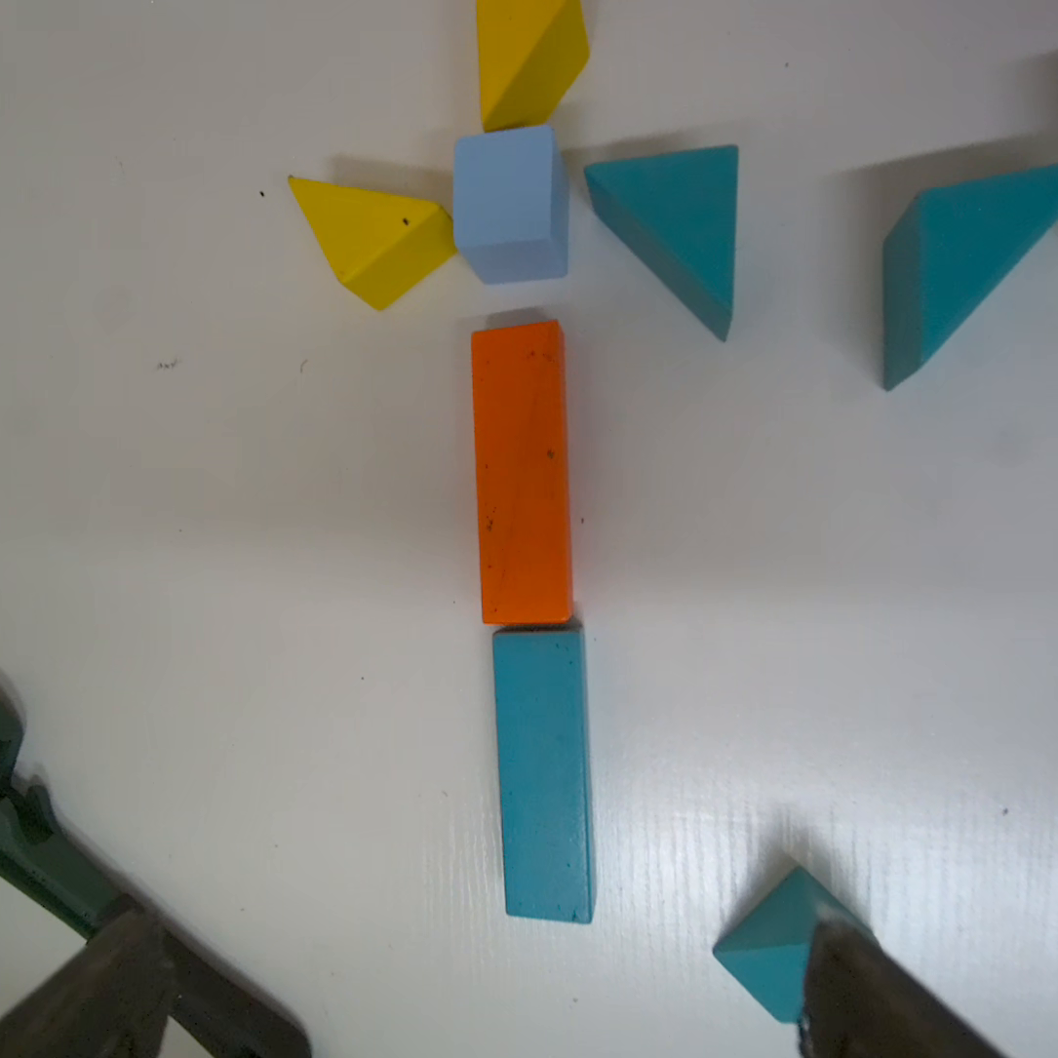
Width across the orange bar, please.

2.9 centimeters

